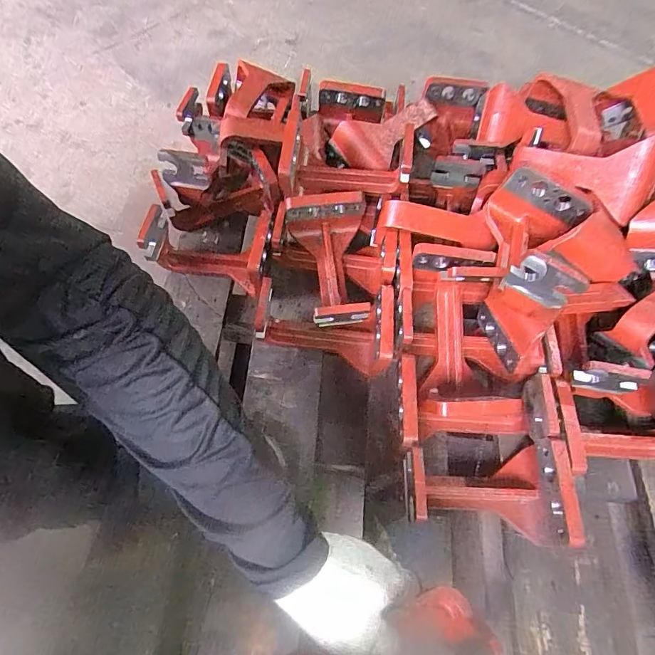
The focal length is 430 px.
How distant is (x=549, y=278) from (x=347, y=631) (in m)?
0.362

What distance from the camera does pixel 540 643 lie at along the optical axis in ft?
1.464

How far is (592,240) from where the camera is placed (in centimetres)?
51.0

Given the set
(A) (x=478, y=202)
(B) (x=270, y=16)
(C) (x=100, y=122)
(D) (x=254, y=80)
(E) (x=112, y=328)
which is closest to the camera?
(E) (x=112, y=328)

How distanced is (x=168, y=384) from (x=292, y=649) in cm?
34.0

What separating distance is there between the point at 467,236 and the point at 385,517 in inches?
14.20

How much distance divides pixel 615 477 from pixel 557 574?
0.151 metres

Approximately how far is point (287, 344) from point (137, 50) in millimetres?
1057

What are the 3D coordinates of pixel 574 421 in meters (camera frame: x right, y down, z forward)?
(0.265, 0.101, 0.462)

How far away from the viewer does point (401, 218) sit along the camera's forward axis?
0.569 metres

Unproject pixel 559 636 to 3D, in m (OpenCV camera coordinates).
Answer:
(0.241, 0.321, 0.449)

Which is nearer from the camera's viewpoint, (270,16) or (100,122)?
(100,122)

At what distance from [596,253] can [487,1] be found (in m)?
1.177

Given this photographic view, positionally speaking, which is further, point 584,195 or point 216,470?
point 584,195

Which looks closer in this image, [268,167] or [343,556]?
[343,556]

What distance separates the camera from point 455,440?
56.1 cm

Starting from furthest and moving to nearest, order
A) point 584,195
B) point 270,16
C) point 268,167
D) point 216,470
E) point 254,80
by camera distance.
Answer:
point 270,16
point 254,80
point 268,167
point 584,195
point 216,470

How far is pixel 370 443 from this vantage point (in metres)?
0.543

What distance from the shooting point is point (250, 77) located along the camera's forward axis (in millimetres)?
755

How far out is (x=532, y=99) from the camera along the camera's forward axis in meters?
0.692

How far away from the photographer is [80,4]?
1.211 m

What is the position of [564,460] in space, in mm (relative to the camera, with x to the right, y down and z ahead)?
(248, 139, 450)

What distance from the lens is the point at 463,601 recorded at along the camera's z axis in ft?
1.220
